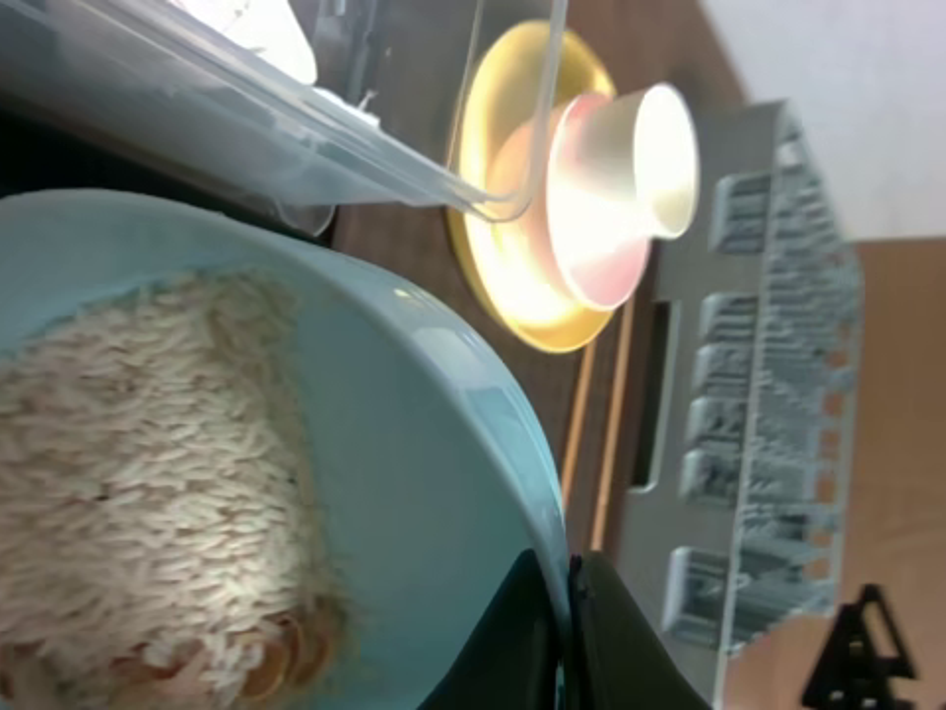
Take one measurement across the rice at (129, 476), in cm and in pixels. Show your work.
True span ≈ 6.5 cm
Edge pixels: (129, 296), (129, 657)
Span in the image = 657 - 296 = 361 px
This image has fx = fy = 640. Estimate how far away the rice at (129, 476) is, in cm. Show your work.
Distance from the camera = focal length × true span / span in the image = 640 × 6.5 / 361 = 11.5 cm
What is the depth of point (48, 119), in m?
0.154
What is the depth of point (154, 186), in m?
0.185
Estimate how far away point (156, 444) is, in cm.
11.7
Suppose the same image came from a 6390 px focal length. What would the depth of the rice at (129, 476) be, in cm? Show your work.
Distance from the camera = focal length × true span / span in the image = 6390 × 6.5 / 361 = 115.1 cm
